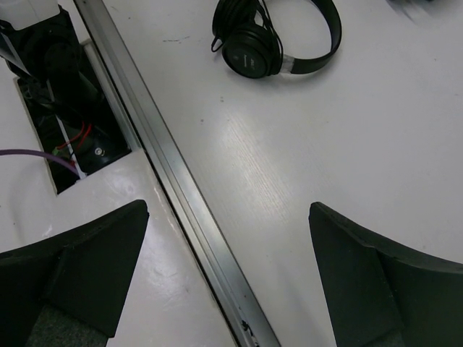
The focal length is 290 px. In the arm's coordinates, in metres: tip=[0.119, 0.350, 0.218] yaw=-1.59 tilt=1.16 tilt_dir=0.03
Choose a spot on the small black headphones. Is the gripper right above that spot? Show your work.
Small black headphones: pixel (253, 47)
Going straight down, the gripper lands at: (252, 235)
Gap right in the picture ~ 0.008 m
Gap up in the picture ~ 0.213 m
Picture right, in the arm's axes = (cos(yaw), sin(yaw)) = (cos(-1.59), sin(-1.59)) = (-0.019, -1.000)
Picture up, in the arm's axes = (-sin(yaw), cos(yaw)) = (1.000, -0.019)
Move = gap right * picture right + gap up * picture up = 0.008 * (-0.019, -1.000) + 0.213 * (1.000, -0.019) = (0.213, -0.012) m
Goal = tip + move = (0.119, 0.350) + (0.213, -0.012) = (0.332, 0.338) m
Length of the move = sqrt(0.213**2 + (-0.012)**2) = 0.213 m
Lined up (within 0.02 m)? 0.213 >= 0.02, so no
